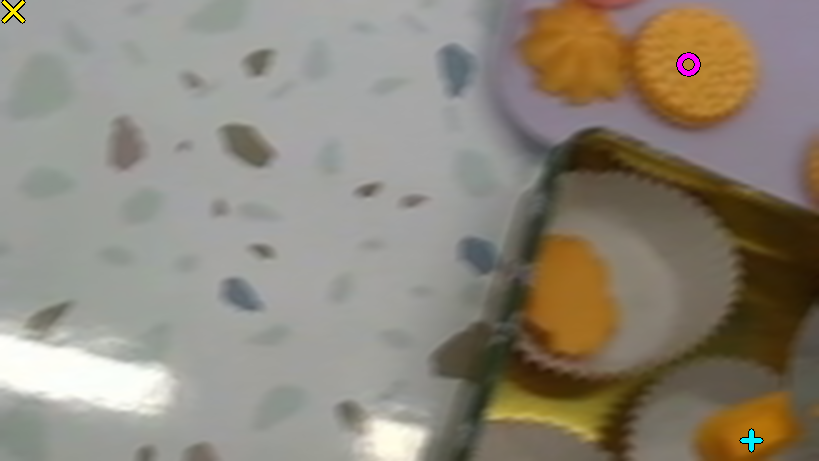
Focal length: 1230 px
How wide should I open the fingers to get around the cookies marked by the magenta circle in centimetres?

About 4.9 cm, judging by the image.

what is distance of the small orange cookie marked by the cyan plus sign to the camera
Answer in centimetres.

Looks like 37.8 cm.

